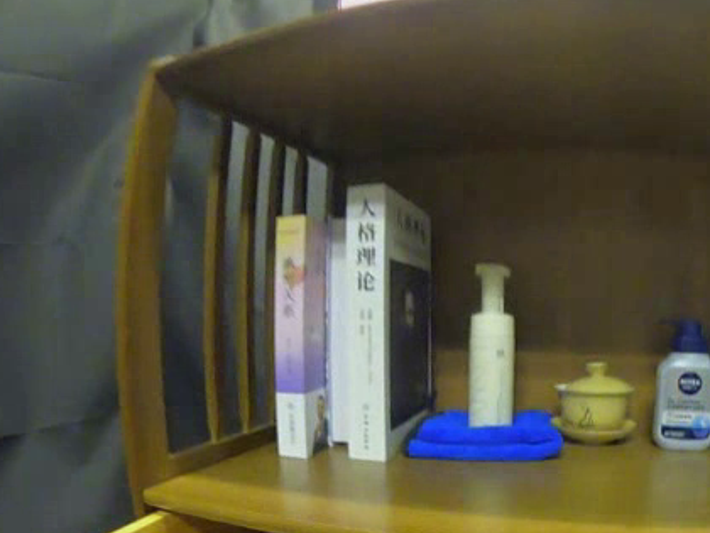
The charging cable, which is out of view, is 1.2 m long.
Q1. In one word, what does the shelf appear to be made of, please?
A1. Wood

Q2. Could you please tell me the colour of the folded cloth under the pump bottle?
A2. Bright blue

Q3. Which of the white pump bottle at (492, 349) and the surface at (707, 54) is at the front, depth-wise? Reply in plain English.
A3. Should be the surface at (707, 54).

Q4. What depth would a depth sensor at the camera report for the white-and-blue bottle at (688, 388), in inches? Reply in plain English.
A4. Depth: 17.3 inches.

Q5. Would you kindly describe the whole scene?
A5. A shelf holds a few upright books on the left, with a pump bottle standing on a folded cloth beside them. To the right are a small lidded cup on a saucer and another bottle with a pump top. Dark grey fabric hangs to the left of the shelf.

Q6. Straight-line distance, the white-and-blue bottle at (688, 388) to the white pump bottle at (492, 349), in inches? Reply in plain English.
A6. I get 7.7 inches.

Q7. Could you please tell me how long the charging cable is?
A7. 1.2 m

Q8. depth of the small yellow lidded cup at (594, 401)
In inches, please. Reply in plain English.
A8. About 18.7 inches.

